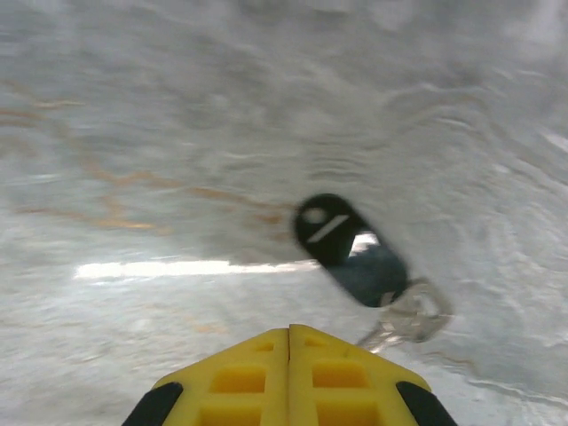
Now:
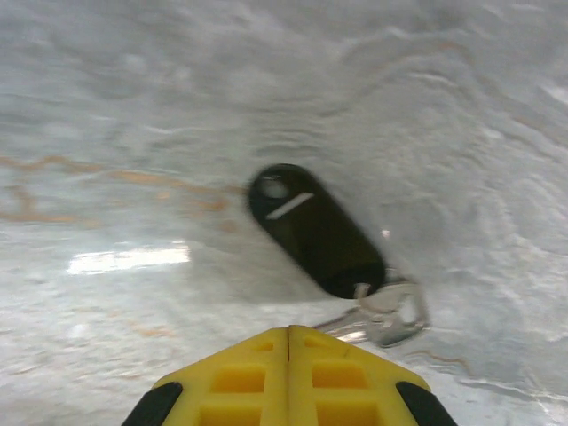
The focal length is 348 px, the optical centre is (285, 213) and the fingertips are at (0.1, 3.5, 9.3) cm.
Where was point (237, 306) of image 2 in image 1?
[281, 307]
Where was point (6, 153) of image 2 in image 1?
[104, 169]
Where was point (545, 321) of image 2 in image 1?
[542, 329]
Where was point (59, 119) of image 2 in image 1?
[152, 143]
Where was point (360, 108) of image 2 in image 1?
[397, 144]
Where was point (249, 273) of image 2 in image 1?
[294, 278]
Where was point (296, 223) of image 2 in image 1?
[332, 242]
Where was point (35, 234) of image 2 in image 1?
[117, 238]
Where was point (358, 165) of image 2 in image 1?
[392, 190]
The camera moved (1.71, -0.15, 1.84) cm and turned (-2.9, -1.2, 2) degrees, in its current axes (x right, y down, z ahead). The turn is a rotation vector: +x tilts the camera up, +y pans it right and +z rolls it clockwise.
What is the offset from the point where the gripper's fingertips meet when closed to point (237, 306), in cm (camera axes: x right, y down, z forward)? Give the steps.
Match in image 1: (281, 307)
Lens distortion: small
Corrected for the turn = (281, 307) rotated by (2.9, 1.2, -2) degrees = (291, 288)
Shift in x = 291 - 237 = 54 px
Pixels from centre = 291 - 285 = 6 px
Depth = (focal length * move right - pixels from centre * move ahead) / shift = (348 * 1.71 - 6 * 1.84) / 54 = (595.08 - 11.04) / 54 = 584.04 / 54 = 10.8 cm
Right of the camera = (x - centre x) * depth / focal length = (237 - 285) * 10.8 / 348 = -1.5 cm
Down from the camera = (y - centre y) * depth / focal length = (306 - 213) * 10.8 / 348 = 2.9 cm
Offset = (right, down, depth) - fingertips = (-1.5, 2.9, 10.8) - (0.1, 3.5, 9.3) = (-1.6, -0.6, 1.5) cm
Would closing now pinch that exact spot? no
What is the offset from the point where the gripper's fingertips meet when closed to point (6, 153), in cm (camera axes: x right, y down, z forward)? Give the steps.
Match in image 1: (104, 169)
Lens distortion: small
Corrected for the turn = (104, 169) rotated by (2.9, 1.2, -2) degrees = (110, 158)
Shift in x = 110 - 6 = 104 px
Pixels from centre = 110 - 285 = -175 px
Depth = (focal length * move right - pixels from centre * move ahead) / shift = (348 * 1.71 - (-175) * 1.84) / 104 = (595.08 - (-322)) / 104 = 917.08 / 104 = 8.8 cm
Right of the camera: about -7.2 cm
Down from the camera: about -1.6 cm
Offset = (right, down, depth) - fingertips = (-7.2, -1.6, 8.8) - (0.1, 3.5, 9.3) = (-7.3, -5.1, -0.5) cm
Would closing now pinch that exact spot? no
